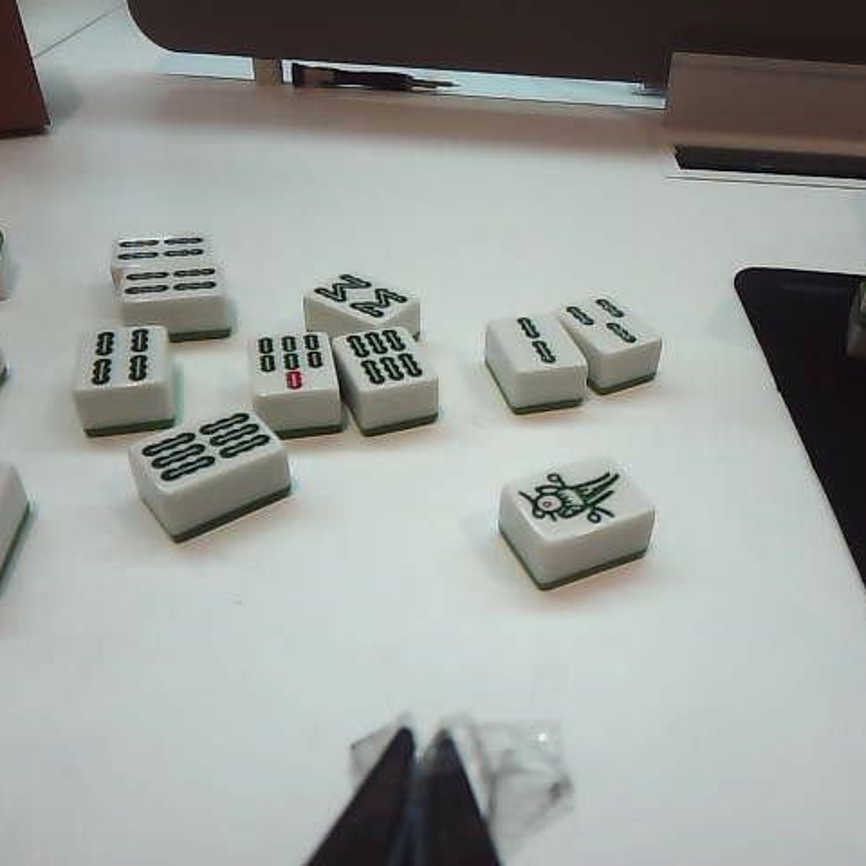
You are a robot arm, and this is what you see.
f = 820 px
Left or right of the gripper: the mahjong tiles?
Right.
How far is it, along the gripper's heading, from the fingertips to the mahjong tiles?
6.0 inches.
